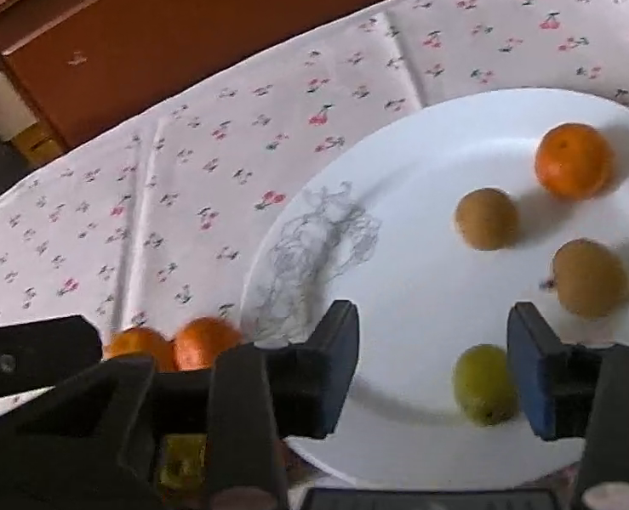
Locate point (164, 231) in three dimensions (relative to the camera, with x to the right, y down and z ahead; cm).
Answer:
(-9.3, -1.3, 38.6)

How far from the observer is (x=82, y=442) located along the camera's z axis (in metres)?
0.071

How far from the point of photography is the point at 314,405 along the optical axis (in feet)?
0.322

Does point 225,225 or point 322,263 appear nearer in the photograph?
point 322,263

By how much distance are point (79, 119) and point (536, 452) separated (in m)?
0.451

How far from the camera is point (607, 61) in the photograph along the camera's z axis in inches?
12.12

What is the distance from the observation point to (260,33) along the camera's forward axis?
18.04 inches

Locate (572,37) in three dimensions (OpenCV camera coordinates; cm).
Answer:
(14.9, -12.6, 33.2)

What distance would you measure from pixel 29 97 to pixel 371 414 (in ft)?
1.363

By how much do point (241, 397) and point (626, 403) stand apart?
5.1 centimetres

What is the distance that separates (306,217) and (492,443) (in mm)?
155

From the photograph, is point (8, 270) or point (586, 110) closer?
point (586, 110)

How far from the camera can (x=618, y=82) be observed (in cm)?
29.5

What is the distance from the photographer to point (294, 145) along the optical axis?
38.3 centimetres

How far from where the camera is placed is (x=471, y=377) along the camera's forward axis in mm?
207

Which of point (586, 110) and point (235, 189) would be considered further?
point (235, 189)

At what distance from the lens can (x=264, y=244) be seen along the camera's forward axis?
0.315 meters
